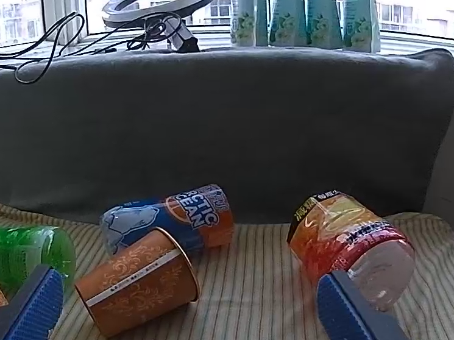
Question: A puck slides from the orange patterned cup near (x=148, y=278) horizontally toward the right border of the image. Will it go over the image's central vertical line?
A: no B: yes
Answer: B

Question: To reach the orange patterned cup from the image centre, should the gripper move away from or towards the image's left edge?
A: towards B: away from
Answer: A

